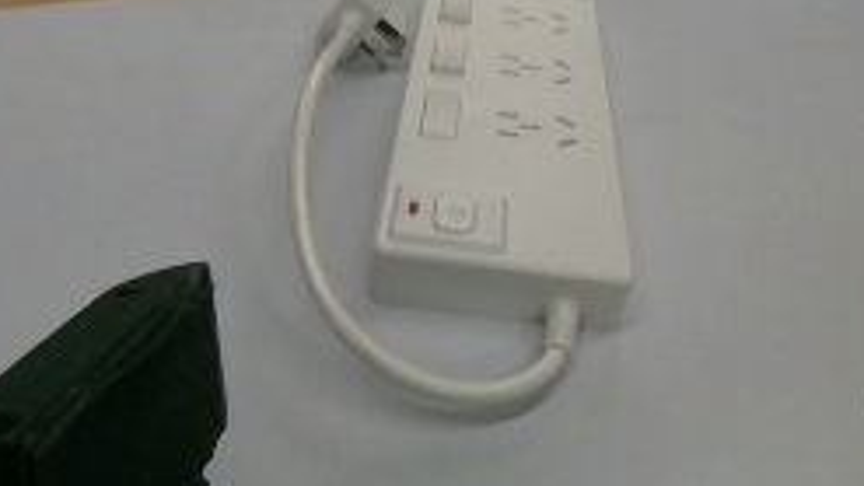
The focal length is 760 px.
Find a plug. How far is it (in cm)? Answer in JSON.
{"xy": [362, 8], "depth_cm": 33.4}
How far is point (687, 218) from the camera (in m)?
0.311
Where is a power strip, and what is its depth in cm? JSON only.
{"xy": [501, 236], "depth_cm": 25.1}
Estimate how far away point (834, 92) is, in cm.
40.2
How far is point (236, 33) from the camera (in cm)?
36.7
